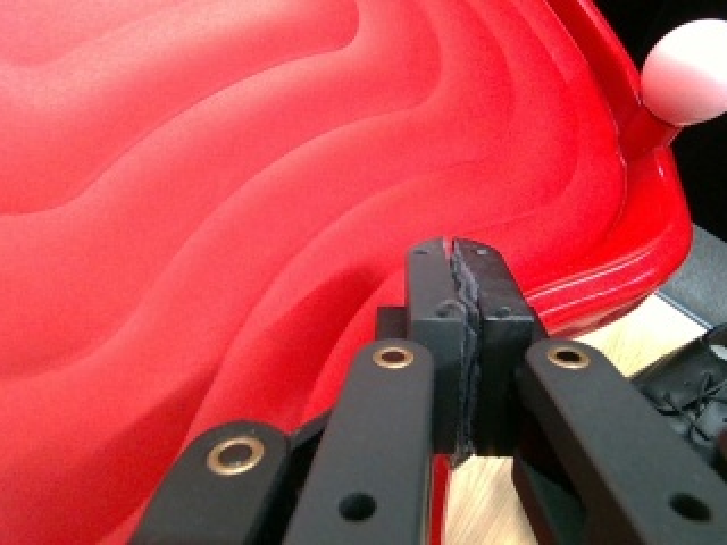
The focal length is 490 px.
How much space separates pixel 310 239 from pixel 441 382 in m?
0.046

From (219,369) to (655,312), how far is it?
0.553 m

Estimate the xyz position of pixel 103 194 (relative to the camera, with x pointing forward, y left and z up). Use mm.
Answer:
(90, 46, 14)

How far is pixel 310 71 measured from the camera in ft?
0.378

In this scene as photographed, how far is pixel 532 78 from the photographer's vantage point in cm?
15.4

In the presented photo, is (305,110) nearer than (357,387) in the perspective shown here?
No

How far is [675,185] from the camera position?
15.3 cm

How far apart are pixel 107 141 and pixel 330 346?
0.057 m

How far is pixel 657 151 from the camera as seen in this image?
16.0 centimetres

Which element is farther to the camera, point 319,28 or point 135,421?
point 319,28

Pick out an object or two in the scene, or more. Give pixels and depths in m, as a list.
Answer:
- pink knob (698, 71): 0.135 m
- red wavy lid (203, 228): 0.097 m

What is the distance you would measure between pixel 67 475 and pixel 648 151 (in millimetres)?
181

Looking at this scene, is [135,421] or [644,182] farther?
[644,182]

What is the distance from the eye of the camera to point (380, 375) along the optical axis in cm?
6.8

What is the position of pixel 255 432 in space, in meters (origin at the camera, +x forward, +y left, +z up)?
(0.062, 0.013, -0.020)

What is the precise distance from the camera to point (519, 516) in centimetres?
38.8

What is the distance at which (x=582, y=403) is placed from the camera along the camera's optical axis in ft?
0.197

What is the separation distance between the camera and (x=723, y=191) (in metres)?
1.178
